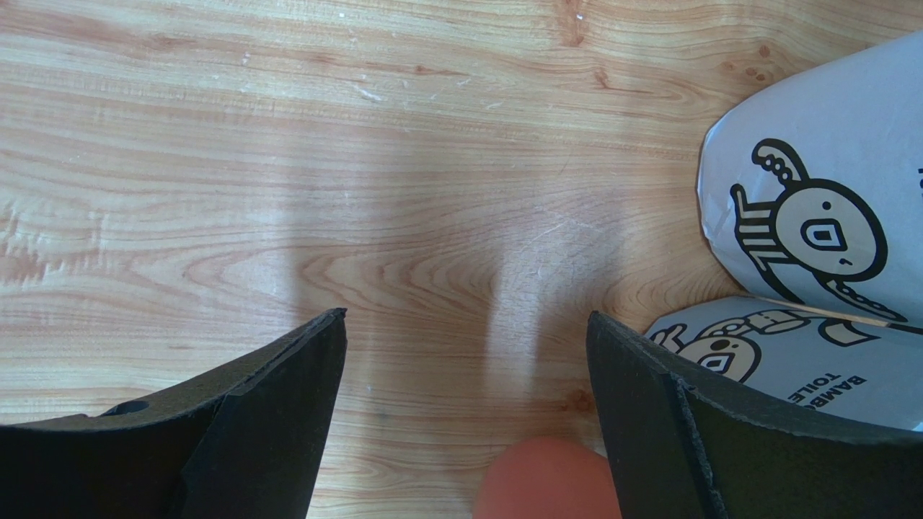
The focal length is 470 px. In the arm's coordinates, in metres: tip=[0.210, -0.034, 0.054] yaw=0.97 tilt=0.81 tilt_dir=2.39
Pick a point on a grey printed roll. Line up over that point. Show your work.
Grey printed roll: at (812, 164)
Where the gripper would land: (448, 300)
Offset right in the picture ≈ 0.110 m
Offset up in the picture ≈ 0.052 m
Picture right, in the arm's axes = (cos(yaw), sin(yaw)) = (cos(0.97), sin(0.97)) = (0.565, 0.825)
Picture up, in the arm's axes = (-sin(yaw), cos(yaw)) = (-0.825, 0.565)
Move = offset right · picture right + offset up · picture up = 0.110 · (0.565, 0.825) + 0.052 · (-0.825, 0.565) = (0.019, 0.120) m
New position = tip + move = (0.210, -0.034) + (0.019, 0.120) = (0.229, 0.086) m
Distance to move = √(0.019² + 0.120²) = 0.121 m
Lined up before moving (within 0.02 m)? 0.121 ≥ 0.02, so no
